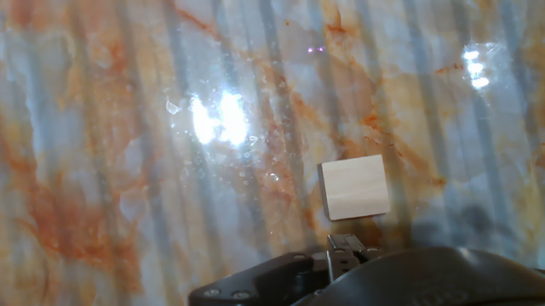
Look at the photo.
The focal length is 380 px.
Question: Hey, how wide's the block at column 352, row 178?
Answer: Close to 5.3 centimeters.

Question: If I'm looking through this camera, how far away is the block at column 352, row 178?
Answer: The depth is 31.9 centimeters.

